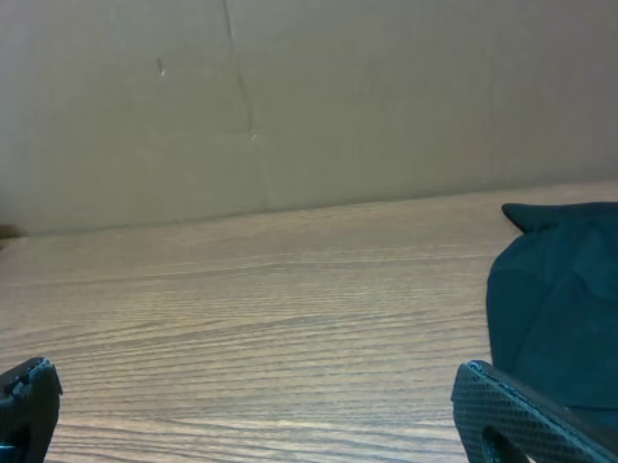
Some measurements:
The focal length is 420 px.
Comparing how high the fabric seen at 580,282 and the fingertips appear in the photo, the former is higher.
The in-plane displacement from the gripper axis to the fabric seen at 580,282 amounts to 10.9 in right and 4.7 in down.
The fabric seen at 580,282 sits 15.1 in from the gripper's fingertips.
